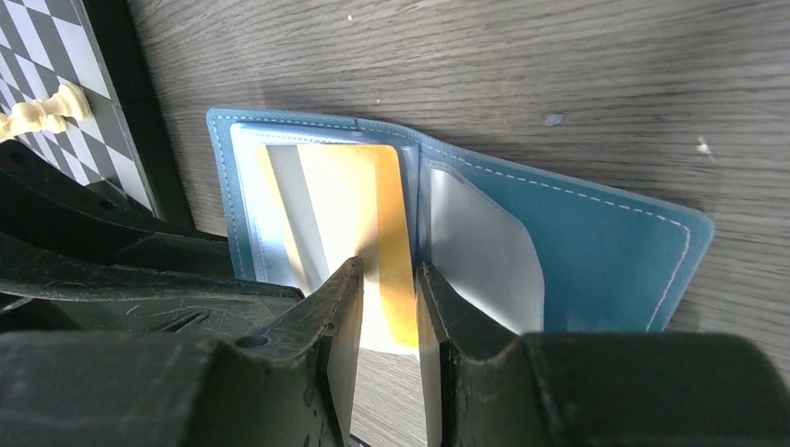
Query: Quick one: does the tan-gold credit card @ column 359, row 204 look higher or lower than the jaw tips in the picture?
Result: higher
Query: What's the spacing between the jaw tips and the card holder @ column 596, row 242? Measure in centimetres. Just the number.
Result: 7.2
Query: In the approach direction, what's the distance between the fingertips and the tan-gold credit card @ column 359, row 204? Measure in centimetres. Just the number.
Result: 1.2
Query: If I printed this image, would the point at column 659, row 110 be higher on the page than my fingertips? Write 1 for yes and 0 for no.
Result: 1
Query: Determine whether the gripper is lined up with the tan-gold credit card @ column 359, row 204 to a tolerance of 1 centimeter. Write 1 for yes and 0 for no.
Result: 0
